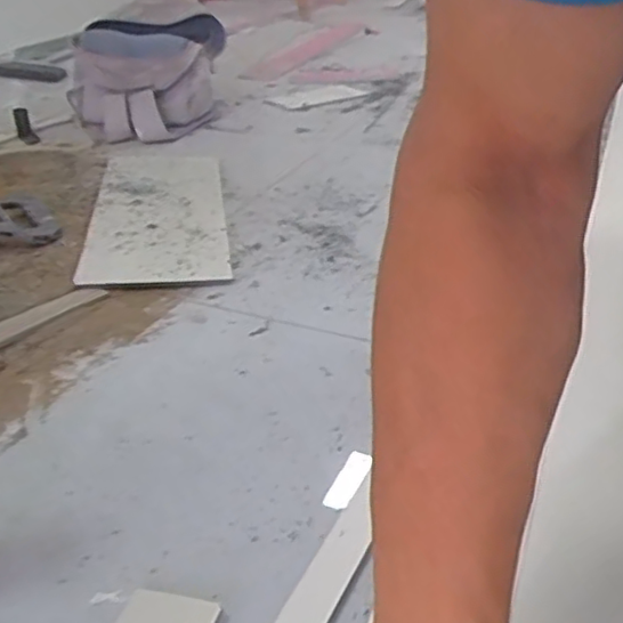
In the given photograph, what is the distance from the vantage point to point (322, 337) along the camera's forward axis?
0.93m

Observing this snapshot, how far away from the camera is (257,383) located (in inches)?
33.78

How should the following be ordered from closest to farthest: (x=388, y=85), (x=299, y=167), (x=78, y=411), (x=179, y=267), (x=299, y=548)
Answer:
(x=299, y=548) < (x=78, y=411) < (x=179, y=267) < (x=299, y=167) < (x=388, y=85)

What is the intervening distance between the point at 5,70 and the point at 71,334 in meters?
1.16

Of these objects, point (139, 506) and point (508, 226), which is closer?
point (508, 226)

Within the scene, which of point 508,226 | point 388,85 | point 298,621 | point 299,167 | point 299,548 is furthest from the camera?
point 388,85

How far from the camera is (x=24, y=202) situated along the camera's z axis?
3.780 ft

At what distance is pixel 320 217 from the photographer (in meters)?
1.26

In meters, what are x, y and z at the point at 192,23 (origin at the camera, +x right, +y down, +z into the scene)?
(-0.270, -0.654, 1.611)

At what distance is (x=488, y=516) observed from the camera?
24.4 cm

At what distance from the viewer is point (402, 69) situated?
2.17 meters

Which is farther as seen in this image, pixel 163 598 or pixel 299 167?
pixel 299 167

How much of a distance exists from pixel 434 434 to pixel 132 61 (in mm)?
1375

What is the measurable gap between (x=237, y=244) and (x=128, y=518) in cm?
56.9

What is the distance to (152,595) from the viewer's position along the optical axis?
0.58 metres

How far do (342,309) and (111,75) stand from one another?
807mm

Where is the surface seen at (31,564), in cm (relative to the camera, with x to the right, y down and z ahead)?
(-24.2, 21.9, 61.6)

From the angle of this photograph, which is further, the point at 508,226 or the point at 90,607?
the point at 90,607

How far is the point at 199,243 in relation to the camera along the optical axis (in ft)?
3.69

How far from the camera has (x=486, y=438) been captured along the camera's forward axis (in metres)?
0.25

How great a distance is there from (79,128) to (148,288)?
27.28 inches

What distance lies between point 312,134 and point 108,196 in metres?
0.59

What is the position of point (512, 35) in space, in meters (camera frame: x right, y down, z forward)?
(0.061, -0.084, 0.212)
